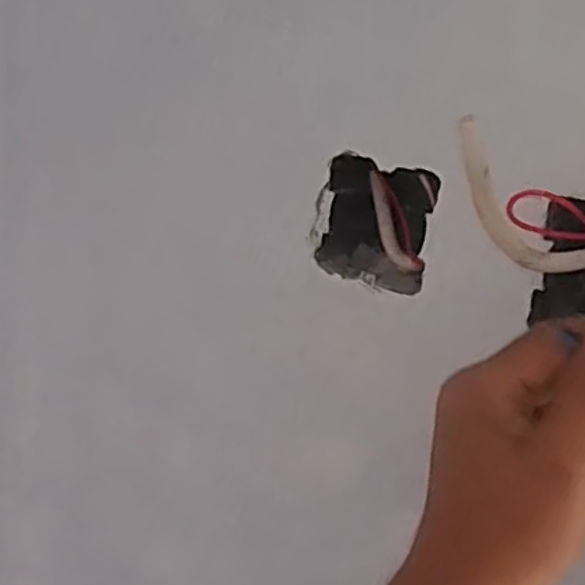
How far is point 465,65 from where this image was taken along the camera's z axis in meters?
0.366

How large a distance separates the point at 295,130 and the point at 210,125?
0.206 feet

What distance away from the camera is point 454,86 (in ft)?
1.217

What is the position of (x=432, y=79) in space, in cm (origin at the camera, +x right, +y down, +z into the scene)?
(6.7, -10.2, 37.8)

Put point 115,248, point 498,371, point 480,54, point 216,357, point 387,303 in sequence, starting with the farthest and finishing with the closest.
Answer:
1. point 115,248
2. point 216,357
3. point 387,303
4. point 480,54
5. point 498,371

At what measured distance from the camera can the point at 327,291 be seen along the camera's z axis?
0.433 m

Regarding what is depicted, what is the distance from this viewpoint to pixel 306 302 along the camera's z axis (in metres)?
0.440

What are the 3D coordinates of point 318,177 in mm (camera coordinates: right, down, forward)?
(14, -62, 427)

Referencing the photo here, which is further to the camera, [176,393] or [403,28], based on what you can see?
[176,393]

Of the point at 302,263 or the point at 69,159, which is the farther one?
the point at 69,159

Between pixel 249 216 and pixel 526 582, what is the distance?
25.1 cm

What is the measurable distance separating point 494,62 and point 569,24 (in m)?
0.036

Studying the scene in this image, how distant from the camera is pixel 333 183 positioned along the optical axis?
426 millimetres

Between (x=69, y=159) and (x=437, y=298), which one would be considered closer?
(x=437, y=298)

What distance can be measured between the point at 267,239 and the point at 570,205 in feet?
0.561

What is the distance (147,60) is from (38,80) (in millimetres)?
108

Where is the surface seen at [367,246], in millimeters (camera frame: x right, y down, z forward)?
(44, -27, 469)

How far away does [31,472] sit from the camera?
0.613 metres

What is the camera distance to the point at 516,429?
0.991 ft

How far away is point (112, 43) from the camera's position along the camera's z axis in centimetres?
50.3

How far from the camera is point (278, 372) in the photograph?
1.497 ft

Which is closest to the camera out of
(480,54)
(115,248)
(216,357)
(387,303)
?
(480,54)
